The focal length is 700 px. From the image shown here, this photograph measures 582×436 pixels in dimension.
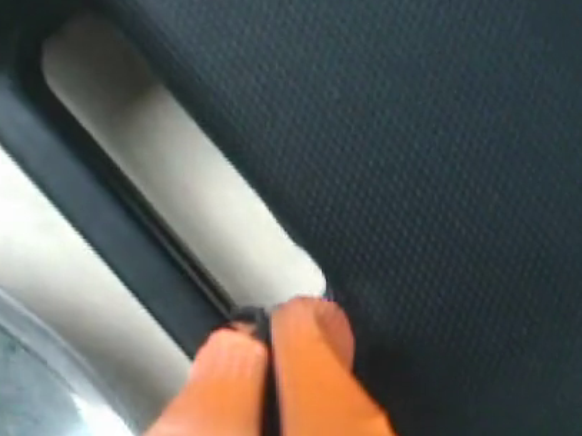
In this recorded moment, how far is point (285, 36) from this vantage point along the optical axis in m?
0.14

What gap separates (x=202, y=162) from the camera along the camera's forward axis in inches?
7.81

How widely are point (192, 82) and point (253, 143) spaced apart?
0.02 m

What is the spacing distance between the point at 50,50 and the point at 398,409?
0.13 m

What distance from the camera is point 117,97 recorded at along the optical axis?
0.634 ft

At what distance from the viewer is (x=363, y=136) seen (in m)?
0.14

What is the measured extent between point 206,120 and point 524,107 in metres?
0.07

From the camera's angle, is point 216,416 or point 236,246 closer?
point 216,416

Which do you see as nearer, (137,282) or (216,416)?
(216,416)

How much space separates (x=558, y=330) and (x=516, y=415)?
22 mm

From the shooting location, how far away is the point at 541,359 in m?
0.17

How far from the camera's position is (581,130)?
0.15 meters

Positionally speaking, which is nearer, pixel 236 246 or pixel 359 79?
pixel 359 79

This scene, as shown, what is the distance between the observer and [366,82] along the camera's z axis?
0.465 ft

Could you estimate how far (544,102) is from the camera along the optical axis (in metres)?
0.15

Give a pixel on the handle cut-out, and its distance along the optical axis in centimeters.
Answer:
(176, 177), 19.9 centimeters

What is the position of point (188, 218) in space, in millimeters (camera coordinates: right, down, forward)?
(-29, 0, 201)

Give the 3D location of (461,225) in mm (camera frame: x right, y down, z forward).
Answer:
(36, 1, 151)
